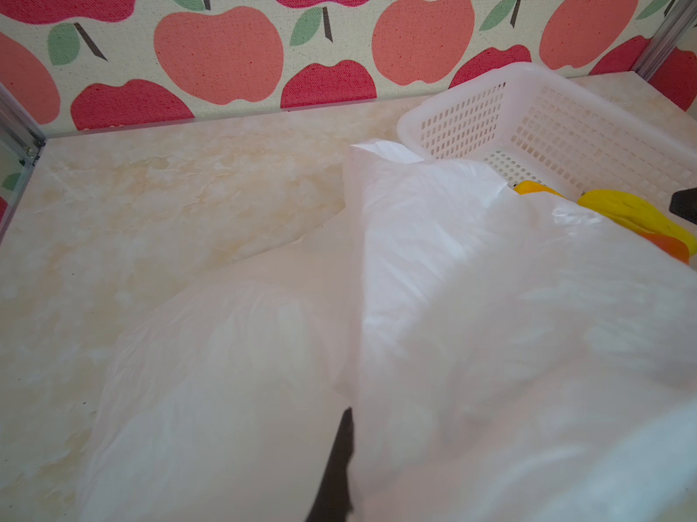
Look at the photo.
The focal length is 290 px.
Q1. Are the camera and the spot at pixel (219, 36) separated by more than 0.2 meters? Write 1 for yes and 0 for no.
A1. 1

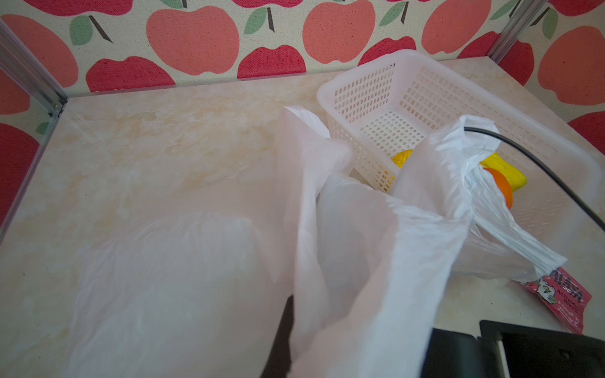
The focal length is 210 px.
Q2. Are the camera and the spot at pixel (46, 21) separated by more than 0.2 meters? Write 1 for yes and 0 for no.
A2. 1

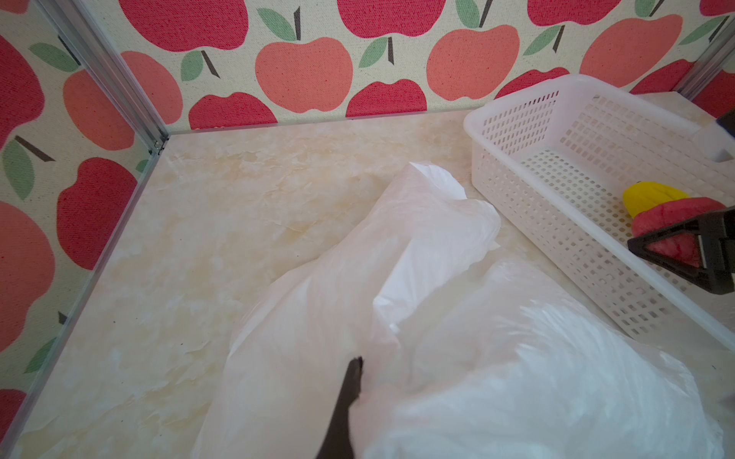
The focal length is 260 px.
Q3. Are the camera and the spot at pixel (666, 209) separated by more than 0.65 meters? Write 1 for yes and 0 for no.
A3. 0

